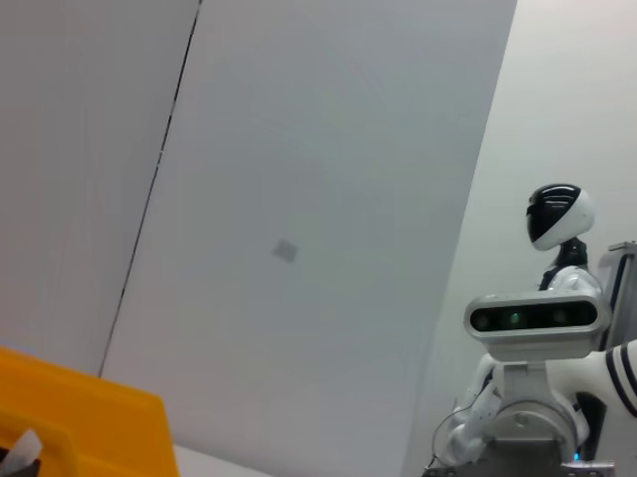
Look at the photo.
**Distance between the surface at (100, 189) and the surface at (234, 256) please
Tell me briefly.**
roughly 190 mm

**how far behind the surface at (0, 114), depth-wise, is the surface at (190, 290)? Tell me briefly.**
It's 290 mm deeper.

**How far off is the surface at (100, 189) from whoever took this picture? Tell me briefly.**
It's roughly 802 mm from the lens.

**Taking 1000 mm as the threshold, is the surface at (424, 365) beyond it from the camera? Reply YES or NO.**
NO

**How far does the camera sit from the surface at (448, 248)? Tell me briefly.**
845 mm from the camera.

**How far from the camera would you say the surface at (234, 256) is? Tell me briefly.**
Somewhere near 892 mm.

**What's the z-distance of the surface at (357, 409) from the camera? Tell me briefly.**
Somewhere near 851 mm.

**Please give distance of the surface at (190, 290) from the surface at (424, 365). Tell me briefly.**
Around 317 mm.

